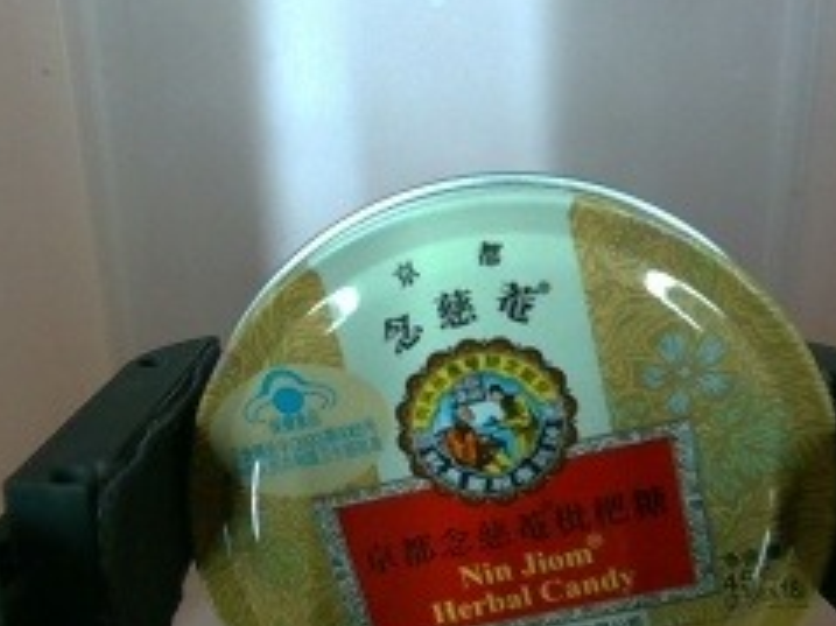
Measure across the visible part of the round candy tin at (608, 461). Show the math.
True span ≈ 6.0 cm
Edge pixels: (197, 469), (833, 458)
Span in pixels = √((833 − 197)² + (469 − 458)²) = 636 px
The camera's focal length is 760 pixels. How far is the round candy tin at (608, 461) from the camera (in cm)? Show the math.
Depth = focal length × true span / span in pixels = 760 × 6.0 / 636 = 7.2 cm
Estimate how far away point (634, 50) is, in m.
0.14
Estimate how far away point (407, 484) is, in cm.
6.9
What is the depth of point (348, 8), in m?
0.14
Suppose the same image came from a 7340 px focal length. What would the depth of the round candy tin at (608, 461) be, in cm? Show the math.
Depth = focal length × true span / span in pixels = 7340 × 6.0 / 636 = 69.2 cm
